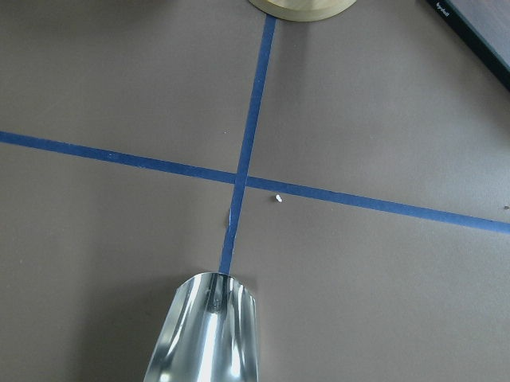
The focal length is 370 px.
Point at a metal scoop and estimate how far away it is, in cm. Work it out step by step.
Position in the image: (205, 344)
Endpoints: (162, 327), (256, 327)
Apparent span = 256 - 162 = 94 px
Actual span: about 8.2 cm
Depth = focal length * actual span / apparent span = 370 * 8.2 / 94 = 32.3 cm
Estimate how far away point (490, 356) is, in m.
0.353
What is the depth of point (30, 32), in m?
0.338
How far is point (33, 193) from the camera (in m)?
0.337
